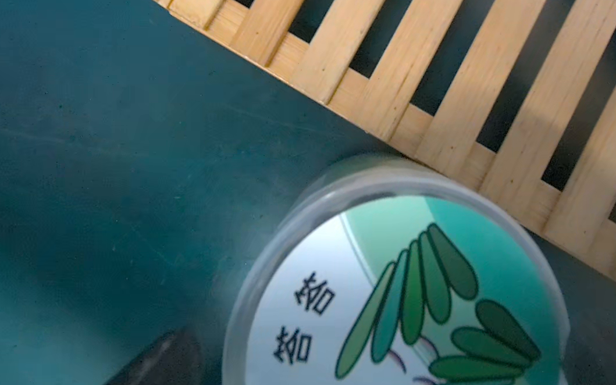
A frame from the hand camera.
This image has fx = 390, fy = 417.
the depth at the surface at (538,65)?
The distance from the camera to the surface at (538,65) is 6.3 inches.

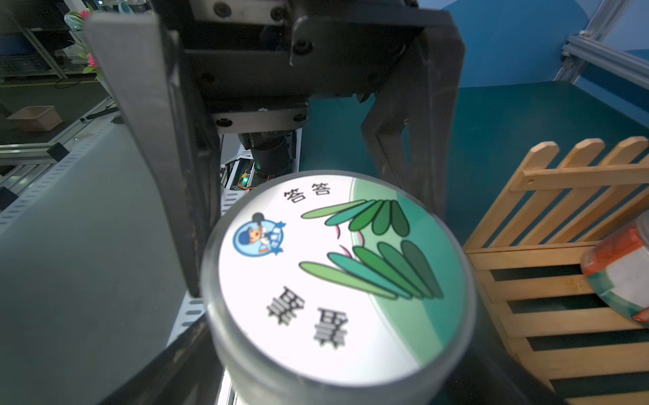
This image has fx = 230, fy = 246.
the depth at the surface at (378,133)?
The distance from the camera to the surface at (378,133) is 5.6 inches.

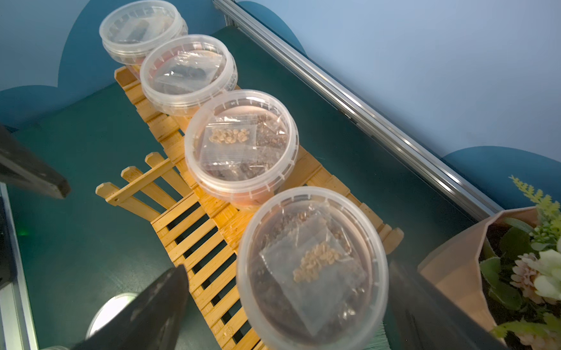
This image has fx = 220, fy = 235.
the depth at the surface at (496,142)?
The distance from the camera to the surface at (496,142) is 13.5 inches.

